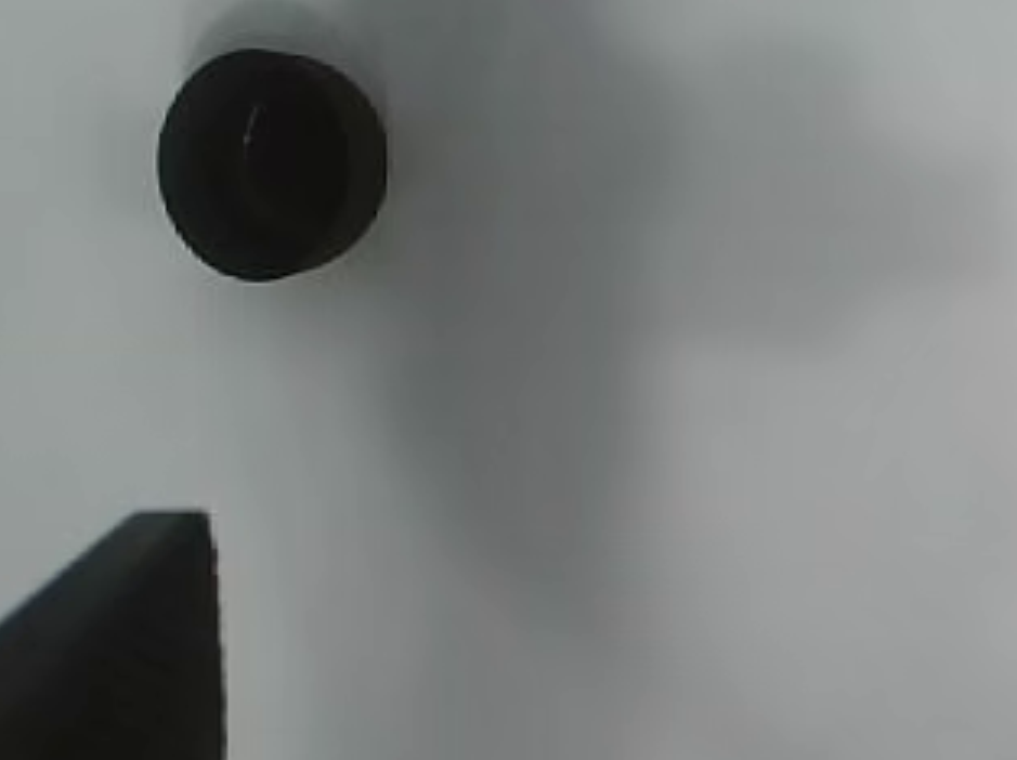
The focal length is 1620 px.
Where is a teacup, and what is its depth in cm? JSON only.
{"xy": [274, 160], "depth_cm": 31.7}
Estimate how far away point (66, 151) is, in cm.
37.2
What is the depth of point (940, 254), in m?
0.312
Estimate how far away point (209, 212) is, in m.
0.313
